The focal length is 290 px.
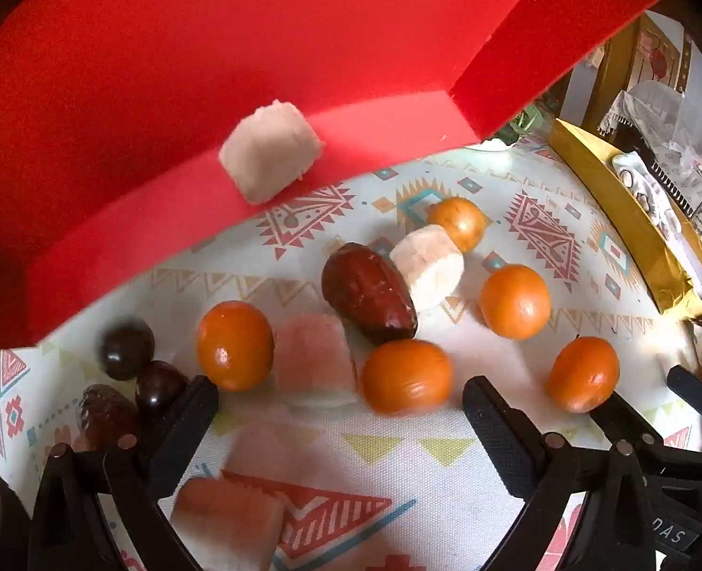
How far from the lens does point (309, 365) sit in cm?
9.0

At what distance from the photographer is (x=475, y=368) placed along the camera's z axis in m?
0.116

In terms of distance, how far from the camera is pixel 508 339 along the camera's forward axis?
124mm

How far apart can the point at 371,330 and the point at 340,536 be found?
0.080m

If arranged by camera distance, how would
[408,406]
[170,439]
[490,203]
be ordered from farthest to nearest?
[490,203] > [408,406] > [170,439]

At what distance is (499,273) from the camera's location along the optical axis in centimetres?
11.9

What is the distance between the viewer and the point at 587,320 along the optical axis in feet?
0.431

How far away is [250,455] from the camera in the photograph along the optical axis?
0.299 feet

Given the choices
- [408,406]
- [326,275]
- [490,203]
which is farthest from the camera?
[490,203]

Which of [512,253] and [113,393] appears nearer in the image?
[113,393]

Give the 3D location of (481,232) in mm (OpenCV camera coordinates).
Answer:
(72, -30, 147)

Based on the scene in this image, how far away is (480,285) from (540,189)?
0.517ft

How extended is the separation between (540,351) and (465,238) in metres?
0.071

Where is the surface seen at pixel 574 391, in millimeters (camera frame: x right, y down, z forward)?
(93, 43, 87)

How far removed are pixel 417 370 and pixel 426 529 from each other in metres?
0.064

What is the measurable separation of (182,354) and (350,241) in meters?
0.106

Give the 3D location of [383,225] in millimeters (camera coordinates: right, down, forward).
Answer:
(20, -36, 170)

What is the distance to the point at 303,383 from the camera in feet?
0.286

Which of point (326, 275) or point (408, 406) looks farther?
point (326, 275)

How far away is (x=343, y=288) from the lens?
11.1 centimetres

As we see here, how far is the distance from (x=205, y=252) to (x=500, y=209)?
201 mm

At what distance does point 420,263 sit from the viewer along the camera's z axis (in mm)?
115

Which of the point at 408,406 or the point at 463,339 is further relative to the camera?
the point at 463,339
